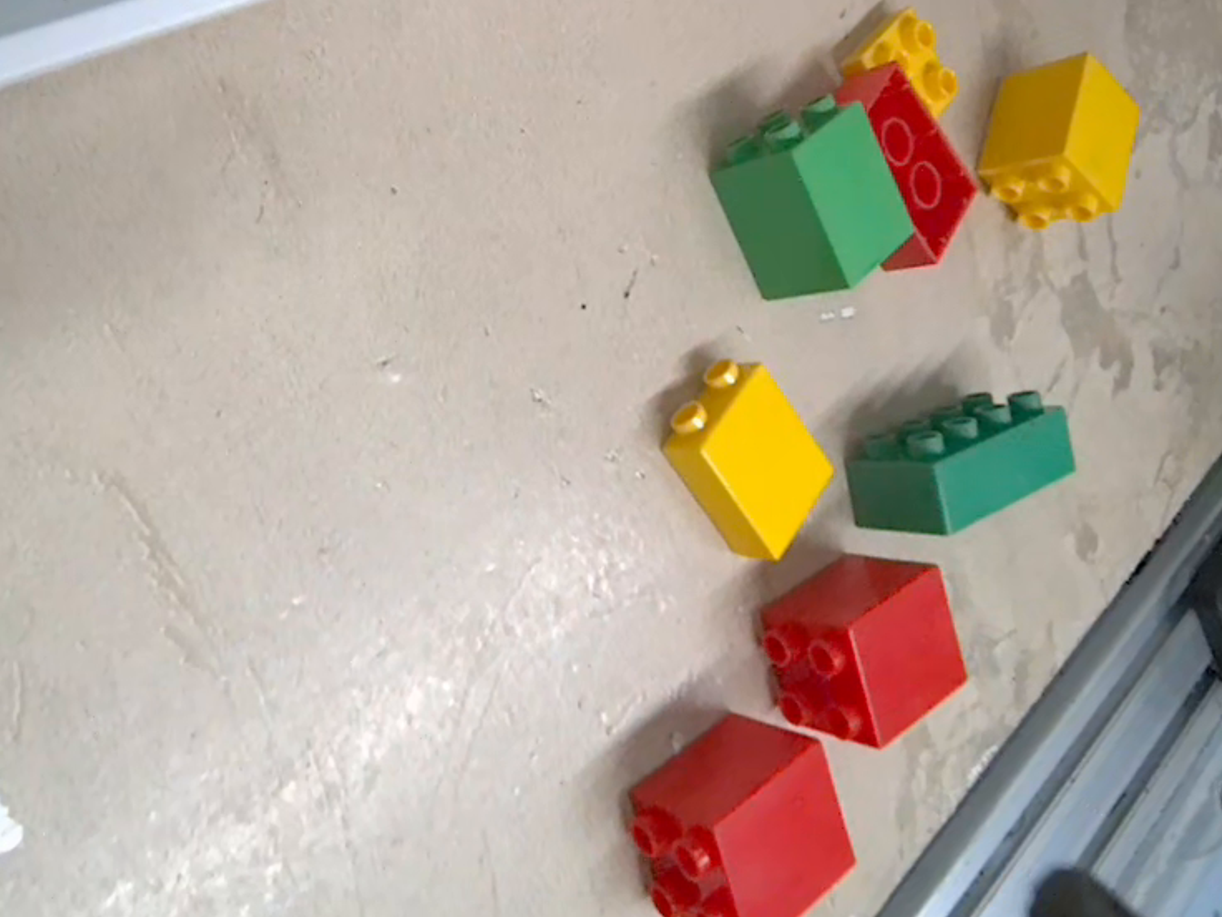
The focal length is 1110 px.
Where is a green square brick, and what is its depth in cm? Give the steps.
Location: (811, 200)
Edges: (774, 115), (848, 286)
Size in pixels = √((848 − 774)² + (286 − 115)²) = 186 px
Actual size ≈ 4.7 cm
Depth = focal length × actual size / size in pixels = 1110 × 4.7 / 186 = 28.0 cm
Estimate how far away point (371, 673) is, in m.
0.250
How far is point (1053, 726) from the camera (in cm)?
37.3
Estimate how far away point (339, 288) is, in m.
0.254
